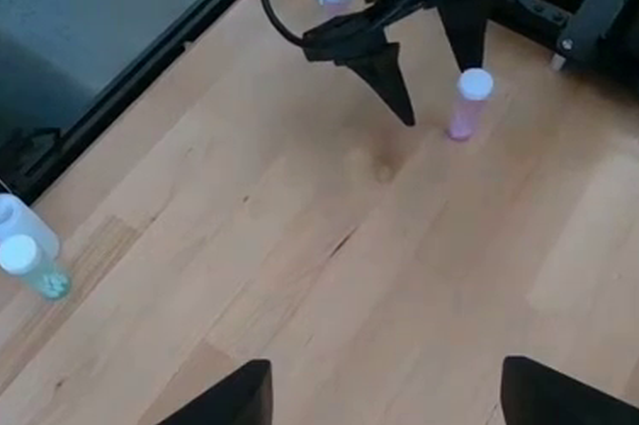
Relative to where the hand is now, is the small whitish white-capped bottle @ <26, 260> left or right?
Left.
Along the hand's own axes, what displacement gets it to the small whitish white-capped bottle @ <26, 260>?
Left by 8.9 in, down by 2.1 in, forward by 10.0 in.
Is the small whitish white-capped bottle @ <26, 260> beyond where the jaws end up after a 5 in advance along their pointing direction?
Yes.
